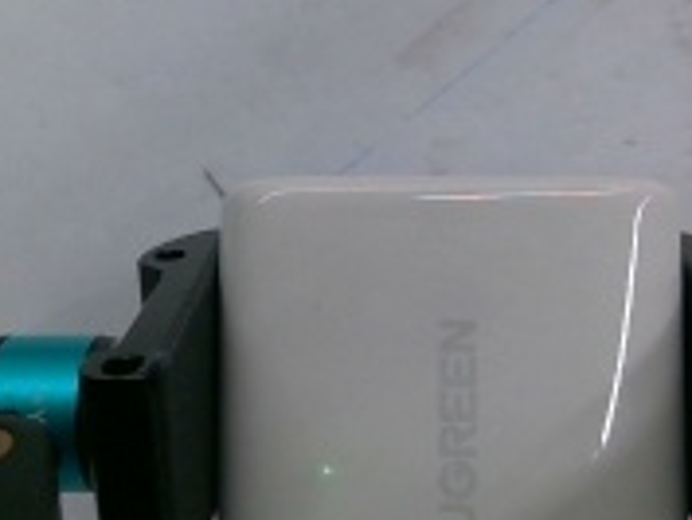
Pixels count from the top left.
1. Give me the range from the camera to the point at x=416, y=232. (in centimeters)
8.9 centimetres
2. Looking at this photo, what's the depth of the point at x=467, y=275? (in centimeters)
8.7 centimetres
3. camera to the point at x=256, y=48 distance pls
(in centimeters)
13.7 centimetres
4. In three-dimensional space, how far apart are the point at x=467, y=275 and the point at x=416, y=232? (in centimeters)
0.7 centimetres
